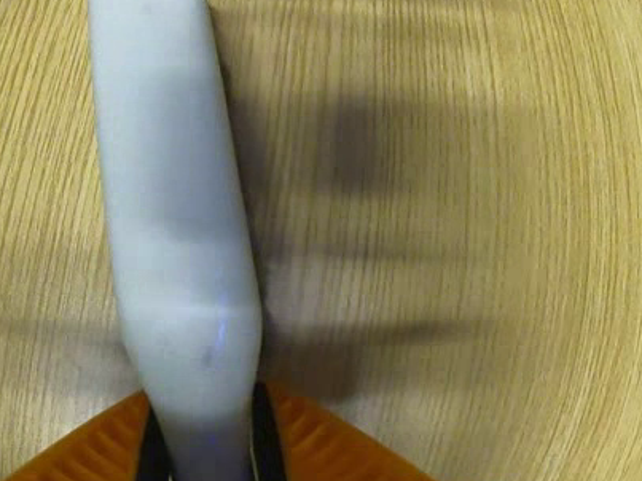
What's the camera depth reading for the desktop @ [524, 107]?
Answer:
17.9 centimeters
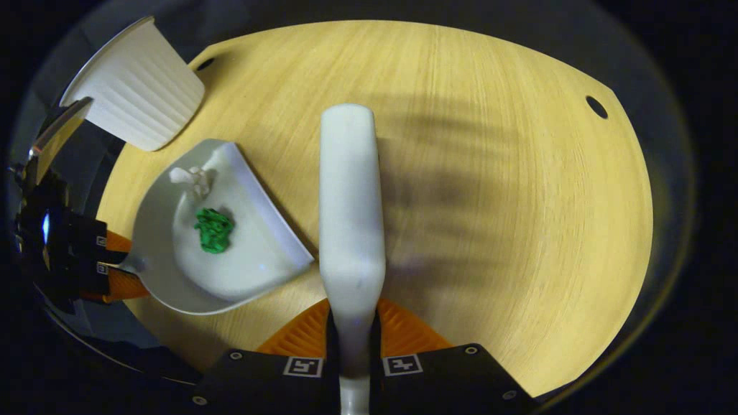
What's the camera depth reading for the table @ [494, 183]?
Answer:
16.1 centimeters
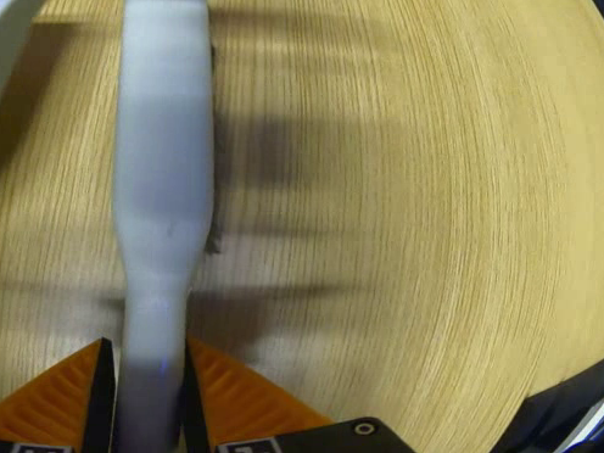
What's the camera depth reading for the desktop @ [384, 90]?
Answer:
20.0 centimeters
